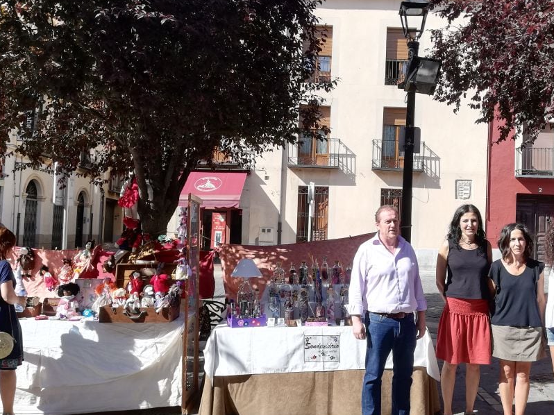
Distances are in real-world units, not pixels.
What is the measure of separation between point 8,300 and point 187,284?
4.20 ft

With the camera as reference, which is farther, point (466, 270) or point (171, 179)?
point (171, 179)

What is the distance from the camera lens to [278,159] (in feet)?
67.0

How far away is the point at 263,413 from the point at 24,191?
2158cm

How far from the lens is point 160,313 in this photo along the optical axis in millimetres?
4559

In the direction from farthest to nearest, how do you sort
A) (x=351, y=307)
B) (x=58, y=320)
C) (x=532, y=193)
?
(x=532, y=193) → (x=58, y=320) → (x=351, y=307)

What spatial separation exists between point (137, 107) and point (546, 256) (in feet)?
13.4

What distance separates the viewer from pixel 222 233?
70.6ft

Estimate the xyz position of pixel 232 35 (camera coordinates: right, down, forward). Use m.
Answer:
(-0.46, -1.79, 5.88)

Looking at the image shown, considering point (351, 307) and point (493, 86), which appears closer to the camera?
point (351, 307)

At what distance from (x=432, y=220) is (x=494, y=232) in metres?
2.27

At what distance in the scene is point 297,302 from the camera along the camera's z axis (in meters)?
4.68

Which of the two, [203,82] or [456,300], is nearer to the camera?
[456,300]

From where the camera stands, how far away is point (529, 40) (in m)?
6.44

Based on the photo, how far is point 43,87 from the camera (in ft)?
19.4

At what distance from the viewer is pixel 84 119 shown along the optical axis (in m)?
8.05

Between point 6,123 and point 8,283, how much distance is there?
13.2ft

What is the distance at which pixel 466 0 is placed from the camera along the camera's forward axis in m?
7.59

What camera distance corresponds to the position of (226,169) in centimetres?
2083

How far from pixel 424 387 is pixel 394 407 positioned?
0.40 m

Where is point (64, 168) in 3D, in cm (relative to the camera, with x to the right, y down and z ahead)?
(-337, -61, 914)

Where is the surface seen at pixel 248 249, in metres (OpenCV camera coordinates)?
(-0.29, 0.43, 5.77)

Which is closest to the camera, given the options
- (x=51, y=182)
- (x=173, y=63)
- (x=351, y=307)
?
(x=351, y=307)
